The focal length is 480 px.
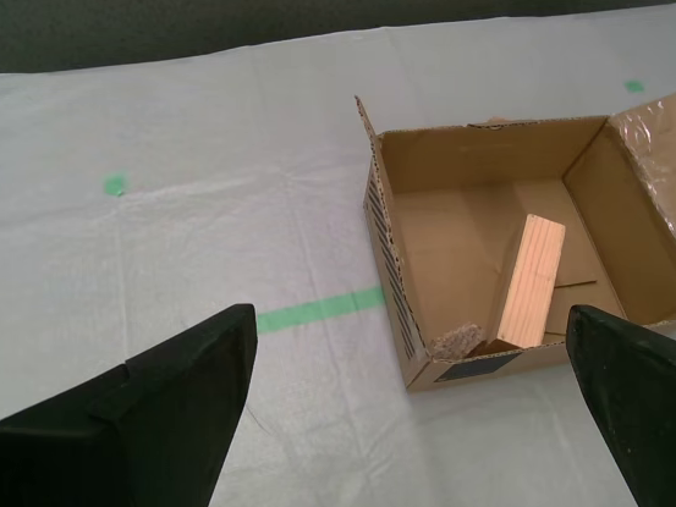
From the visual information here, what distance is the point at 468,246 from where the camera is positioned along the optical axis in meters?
0.480

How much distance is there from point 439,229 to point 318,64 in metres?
0.272

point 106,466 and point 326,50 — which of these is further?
point 326,50

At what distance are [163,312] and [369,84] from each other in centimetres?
35.7

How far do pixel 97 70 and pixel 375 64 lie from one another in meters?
0.333

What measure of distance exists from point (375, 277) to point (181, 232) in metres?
0.194

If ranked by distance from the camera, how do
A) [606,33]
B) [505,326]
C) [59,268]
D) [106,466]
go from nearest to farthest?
[106,466] → [505,326] → [59,268] → [606,33]

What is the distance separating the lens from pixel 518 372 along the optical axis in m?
0.419

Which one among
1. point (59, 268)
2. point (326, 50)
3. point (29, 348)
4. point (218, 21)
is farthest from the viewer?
point (218, 21)

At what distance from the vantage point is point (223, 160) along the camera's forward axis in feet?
1.711

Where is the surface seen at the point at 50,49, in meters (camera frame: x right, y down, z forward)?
(-0.432, -0.308, 0.740)

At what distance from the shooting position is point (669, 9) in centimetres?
70.6

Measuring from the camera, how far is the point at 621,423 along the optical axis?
8.4cm

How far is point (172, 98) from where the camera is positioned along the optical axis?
56.0 centimetres

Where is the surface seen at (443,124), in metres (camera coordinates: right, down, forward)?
(0.125, -0.153, 0.560)

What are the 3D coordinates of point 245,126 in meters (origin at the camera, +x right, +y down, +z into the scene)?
(-0.104, -0.143, 0.546)

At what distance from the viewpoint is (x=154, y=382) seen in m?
0.070

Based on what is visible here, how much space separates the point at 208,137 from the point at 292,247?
0.546 feet

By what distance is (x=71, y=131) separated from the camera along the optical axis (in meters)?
0.530

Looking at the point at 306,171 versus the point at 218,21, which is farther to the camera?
the point at 218,21

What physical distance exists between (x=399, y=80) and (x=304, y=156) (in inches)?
6.73

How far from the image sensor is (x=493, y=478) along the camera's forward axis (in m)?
0.388

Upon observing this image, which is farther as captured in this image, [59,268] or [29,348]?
[59,268]
